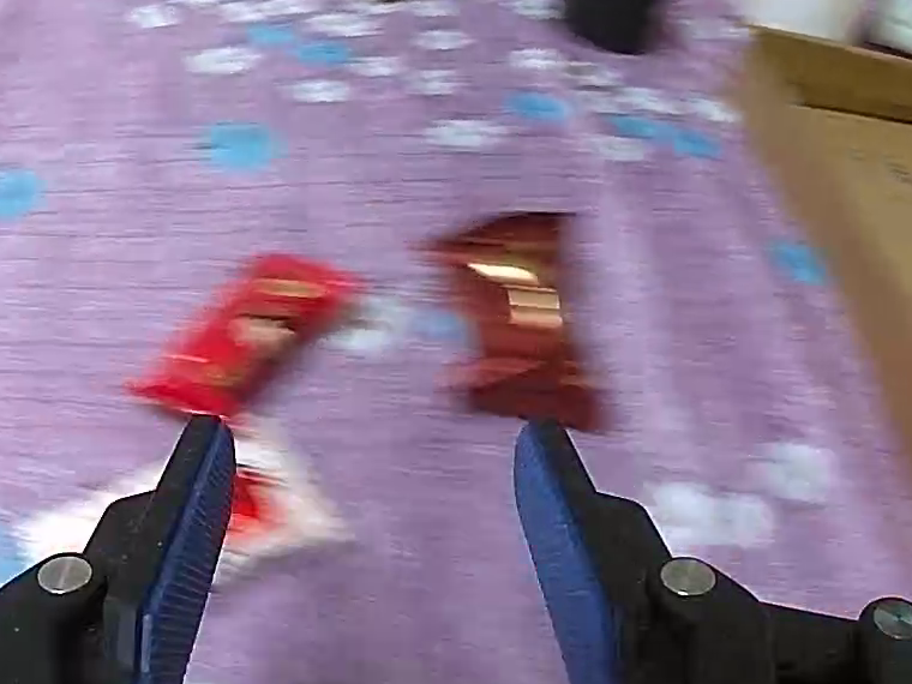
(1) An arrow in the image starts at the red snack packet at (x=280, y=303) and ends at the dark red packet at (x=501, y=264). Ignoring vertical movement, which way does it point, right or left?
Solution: Right
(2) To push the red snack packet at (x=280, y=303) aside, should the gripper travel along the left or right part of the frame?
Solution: Left
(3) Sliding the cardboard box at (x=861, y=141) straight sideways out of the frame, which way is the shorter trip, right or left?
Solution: Right
